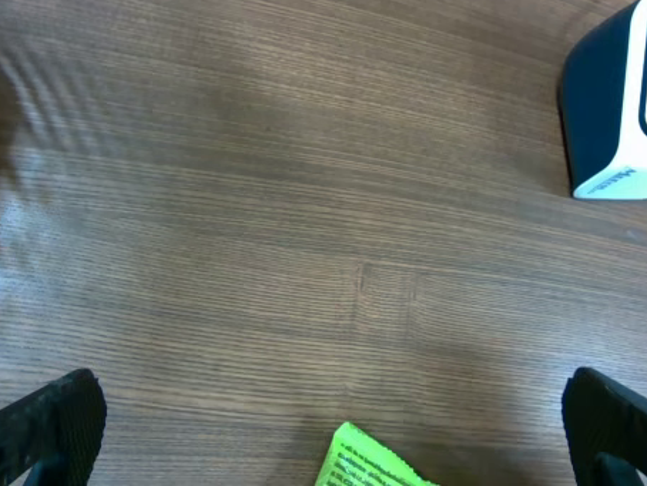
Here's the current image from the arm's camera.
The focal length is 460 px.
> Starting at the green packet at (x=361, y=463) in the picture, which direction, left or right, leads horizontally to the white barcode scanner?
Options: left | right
right
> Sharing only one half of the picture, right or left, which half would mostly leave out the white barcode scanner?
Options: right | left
left
